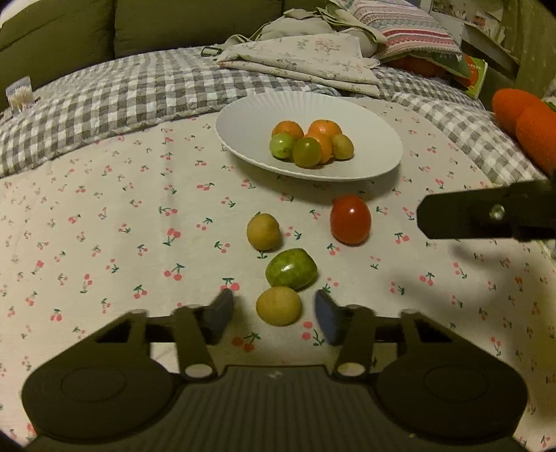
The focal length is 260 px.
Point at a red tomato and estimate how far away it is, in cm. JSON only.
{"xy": [350, 218], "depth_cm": 19.4}
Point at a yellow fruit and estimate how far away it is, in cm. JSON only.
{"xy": [262, 236], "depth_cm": 19.1}
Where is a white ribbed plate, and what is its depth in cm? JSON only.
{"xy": [243, 115], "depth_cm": 29.2}
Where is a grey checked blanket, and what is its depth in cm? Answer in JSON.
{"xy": [121, 93], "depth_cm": 30.7}
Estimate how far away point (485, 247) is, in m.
0.207
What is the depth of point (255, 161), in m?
0.209
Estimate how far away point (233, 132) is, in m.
0.264
